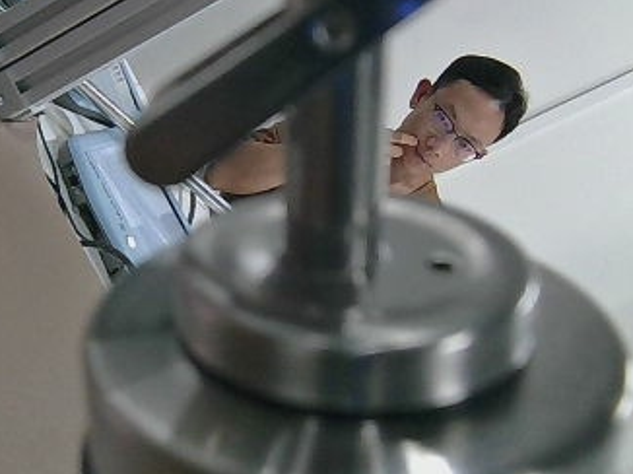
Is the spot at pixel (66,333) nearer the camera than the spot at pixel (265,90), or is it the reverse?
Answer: the spot at pixel (265,90)
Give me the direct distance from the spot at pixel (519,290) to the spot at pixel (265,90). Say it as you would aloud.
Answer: sixty-two millimetres
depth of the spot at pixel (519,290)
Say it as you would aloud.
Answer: one hundred seventy-six millimetres
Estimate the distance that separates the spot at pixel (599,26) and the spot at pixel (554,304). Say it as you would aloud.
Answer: two thousand three hundred thirty-eight millimetres
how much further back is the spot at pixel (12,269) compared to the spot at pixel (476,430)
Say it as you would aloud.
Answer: three hundred sixty-six millimetres
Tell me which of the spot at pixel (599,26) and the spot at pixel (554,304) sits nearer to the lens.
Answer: the spot at pixel (554,304)
